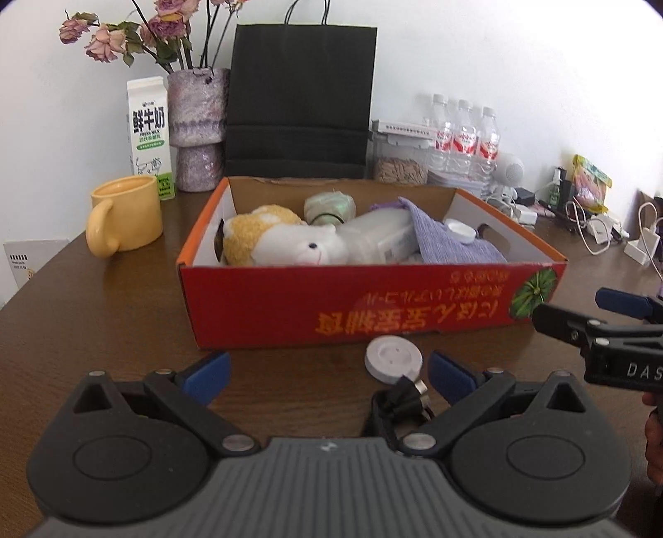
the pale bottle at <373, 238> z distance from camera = 27 centimetres.
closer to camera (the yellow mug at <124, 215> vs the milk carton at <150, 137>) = The yellow mug.
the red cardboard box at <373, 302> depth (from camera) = 21 centimetres.
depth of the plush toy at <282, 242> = 25 centimetres.
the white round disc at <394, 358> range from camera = 21 centimetres.
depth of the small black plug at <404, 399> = 17 centimetres.
